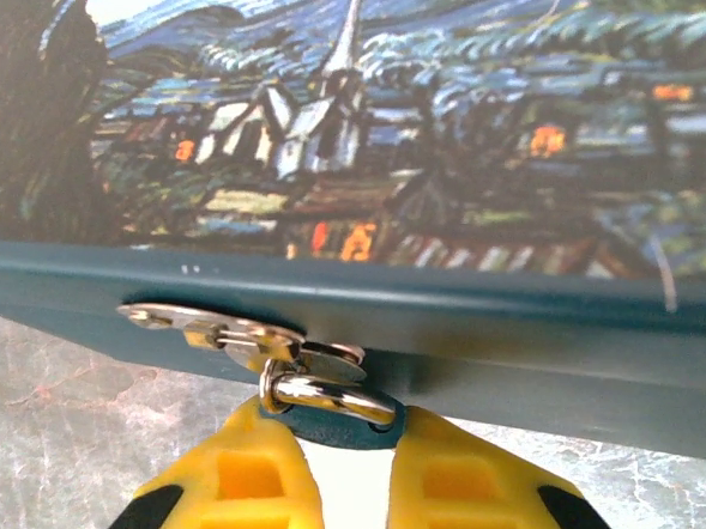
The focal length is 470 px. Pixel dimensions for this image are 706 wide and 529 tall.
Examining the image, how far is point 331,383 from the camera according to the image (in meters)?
0.075

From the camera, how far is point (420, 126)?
6.0 cm

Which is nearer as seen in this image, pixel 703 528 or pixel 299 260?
pixel 299 260

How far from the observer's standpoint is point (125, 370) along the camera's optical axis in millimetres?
206

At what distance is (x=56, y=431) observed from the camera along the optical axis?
0.726 ft

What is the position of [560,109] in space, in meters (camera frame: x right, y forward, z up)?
(0.025, 0.056, 0.019)

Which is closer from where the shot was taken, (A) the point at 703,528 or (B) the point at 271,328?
(B) the point at 271,328

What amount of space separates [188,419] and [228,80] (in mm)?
161

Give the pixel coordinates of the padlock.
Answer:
[327, 418]

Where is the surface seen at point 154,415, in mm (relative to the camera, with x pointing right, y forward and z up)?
(-85, 201, -65)

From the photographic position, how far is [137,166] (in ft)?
0.230

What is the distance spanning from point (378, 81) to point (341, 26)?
0.013 m

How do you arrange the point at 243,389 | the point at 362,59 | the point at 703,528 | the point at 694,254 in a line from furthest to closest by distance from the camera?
the point at 243,389 → the point at 703,528 → the point at 362,59 → the point at 694,254

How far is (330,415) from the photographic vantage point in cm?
8.0

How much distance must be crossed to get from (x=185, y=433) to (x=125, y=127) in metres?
0.155

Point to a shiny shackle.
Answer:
(330,393)

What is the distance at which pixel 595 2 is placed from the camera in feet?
0.197

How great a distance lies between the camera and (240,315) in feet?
0.215

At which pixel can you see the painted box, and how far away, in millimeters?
[354, 117], 63 millimeters

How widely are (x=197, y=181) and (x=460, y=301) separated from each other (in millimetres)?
40
